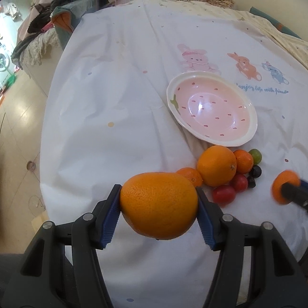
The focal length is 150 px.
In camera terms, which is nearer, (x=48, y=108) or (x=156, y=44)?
(x=48, y=108)

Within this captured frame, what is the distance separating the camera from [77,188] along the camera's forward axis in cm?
18.6

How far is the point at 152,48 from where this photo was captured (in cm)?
33.8

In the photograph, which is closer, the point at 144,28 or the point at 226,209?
the point at 226,209

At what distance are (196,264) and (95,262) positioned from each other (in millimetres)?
166

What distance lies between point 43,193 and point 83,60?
327 mm

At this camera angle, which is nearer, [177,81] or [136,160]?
[136,160]

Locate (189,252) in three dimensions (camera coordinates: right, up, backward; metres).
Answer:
(0.047, -0.132, -0.158)

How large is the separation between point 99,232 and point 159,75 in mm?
327

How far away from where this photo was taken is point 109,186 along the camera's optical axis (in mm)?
190

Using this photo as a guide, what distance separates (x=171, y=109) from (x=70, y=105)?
0.199 m

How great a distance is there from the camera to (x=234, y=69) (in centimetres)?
32.9

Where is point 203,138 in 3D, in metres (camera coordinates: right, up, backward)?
(0.078, 0.024, -0.221)

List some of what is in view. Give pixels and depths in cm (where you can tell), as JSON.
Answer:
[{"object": "empty pink strawberry plate", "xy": [254, 128], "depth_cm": 23.6}, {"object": "held mandarin", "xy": [277, 187], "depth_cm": 12.1}, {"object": "tiled floor", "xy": [14, 113]}, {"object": "white tablecloth", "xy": [114, 94], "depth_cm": 25.6}]

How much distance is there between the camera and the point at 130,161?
210 mm

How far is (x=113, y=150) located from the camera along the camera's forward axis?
214 mm

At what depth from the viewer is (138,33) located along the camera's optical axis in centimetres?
36.1

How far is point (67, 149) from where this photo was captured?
0.210 metres
